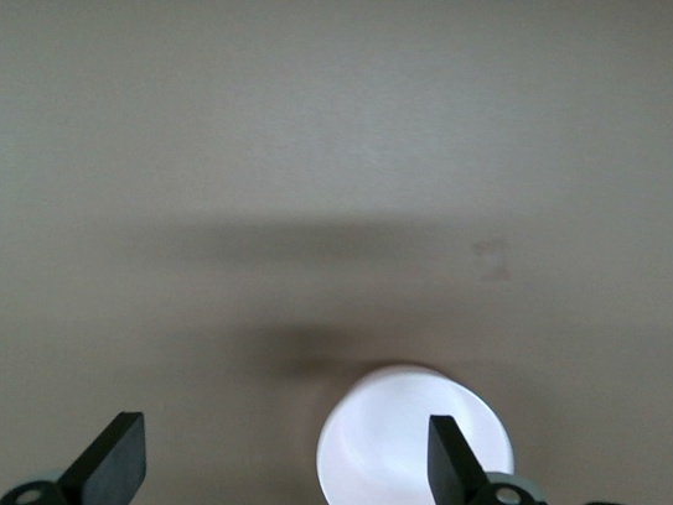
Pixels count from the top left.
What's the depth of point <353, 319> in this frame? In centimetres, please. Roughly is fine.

34 cm

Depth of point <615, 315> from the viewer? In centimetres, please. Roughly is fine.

33 cm

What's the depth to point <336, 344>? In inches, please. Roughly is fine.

13 in

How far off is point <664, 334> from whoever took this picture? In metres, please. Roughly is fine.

0.33 m

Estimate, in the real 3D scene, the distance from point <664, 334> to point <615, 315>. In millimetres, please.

36 mm

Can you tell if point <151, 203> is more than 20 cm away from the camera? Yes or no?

yes

